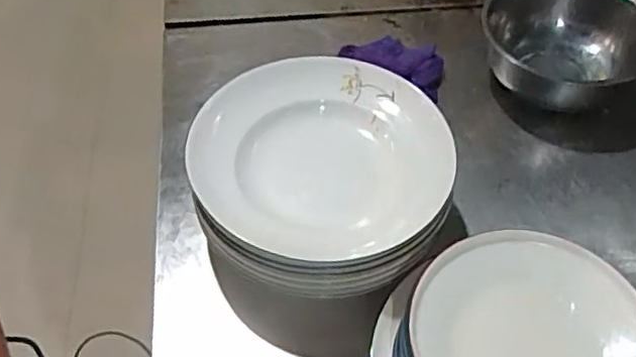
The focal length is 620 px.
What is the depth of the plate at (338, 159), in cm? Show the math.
Opposite edges: (184, 159), (457, 159)
Actual size: about 30.9 cm
Size in the image = 457 - 184 = 273 px
Distance from the camera = focal length * actual size / size in the image = 620 * 30.9 / 273 = 70.2 cm
